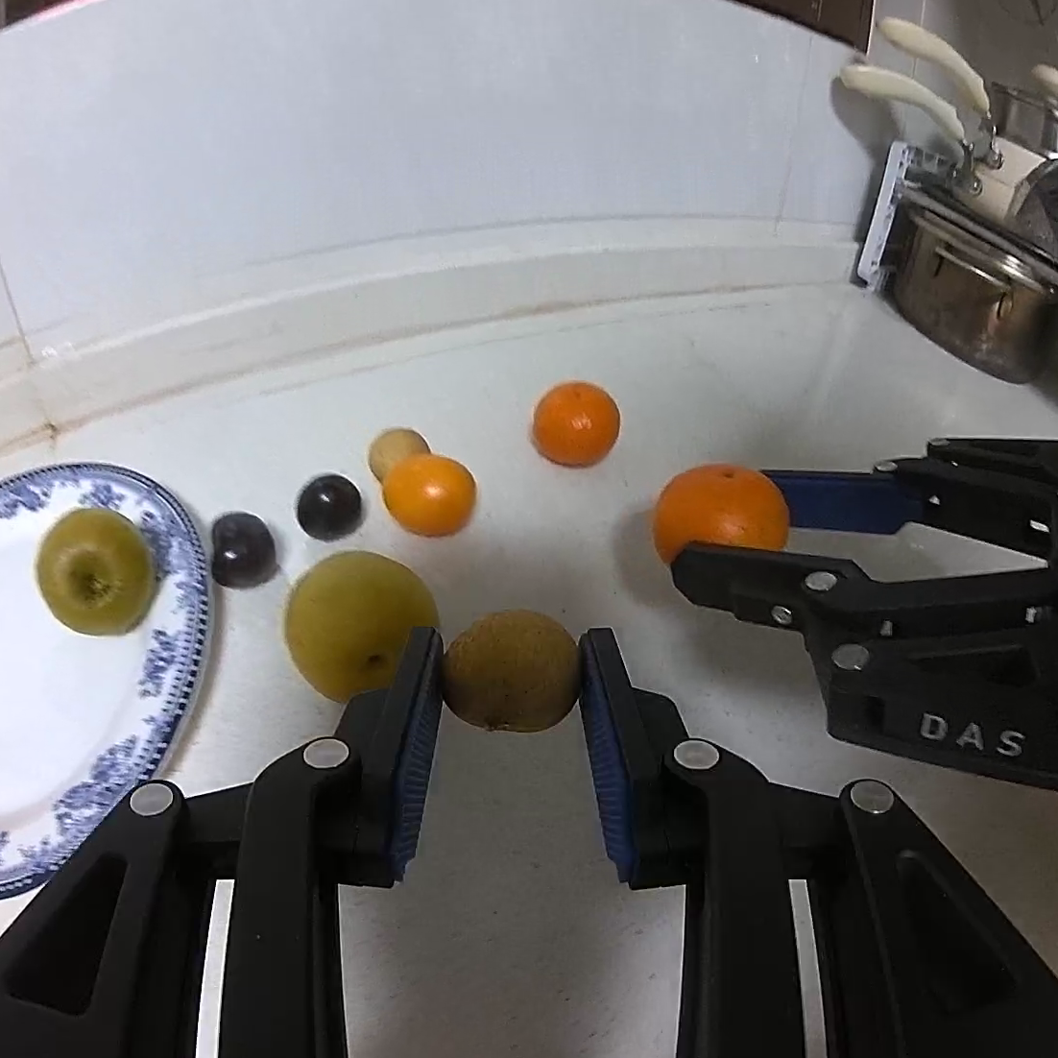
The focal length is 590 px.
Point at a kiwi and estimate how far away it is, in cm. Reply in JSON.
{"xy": [511, 670], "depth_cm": 10.7}
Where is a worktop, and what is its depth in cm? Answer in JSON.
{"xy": [516, 946], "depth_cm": 13.0}
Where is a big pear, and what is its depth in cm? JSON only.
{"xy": [359, 620], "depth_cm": 16.4}
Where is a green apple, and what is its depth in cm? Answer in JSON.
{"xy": [95, 559], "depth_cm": 17.3}
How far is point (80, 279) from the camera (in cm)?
25.7
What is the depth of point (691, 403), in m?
0.328
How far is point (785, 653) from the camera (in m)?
0.206
